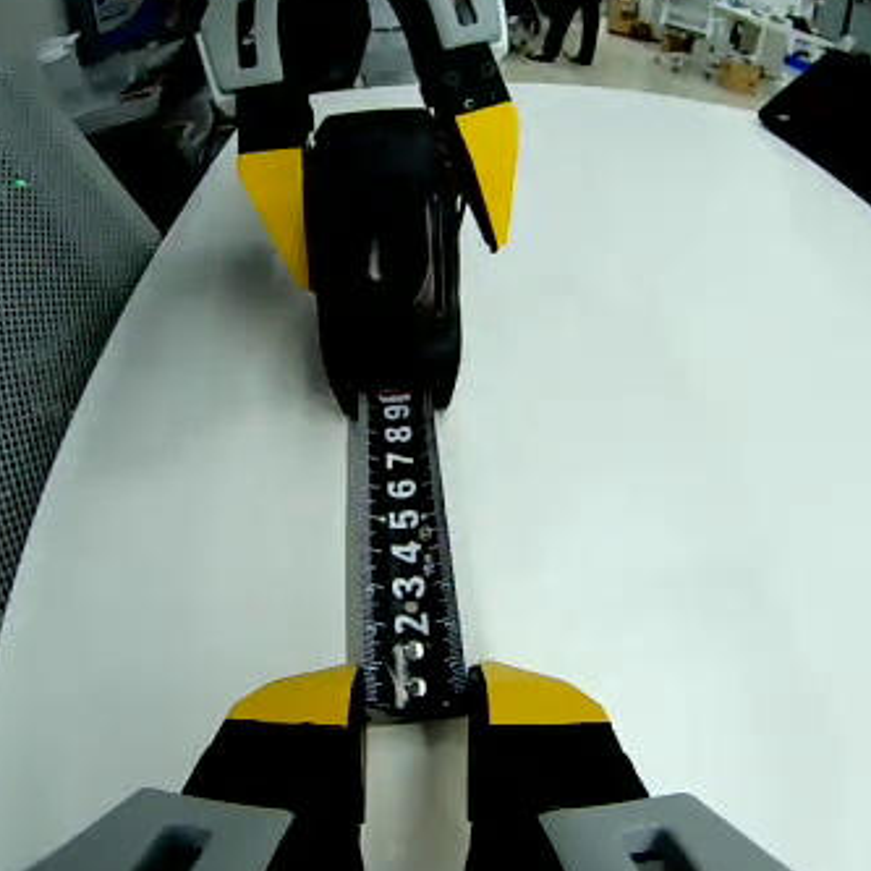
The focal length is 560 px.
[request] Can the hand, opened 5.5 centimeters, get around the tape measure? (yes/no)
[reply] yes
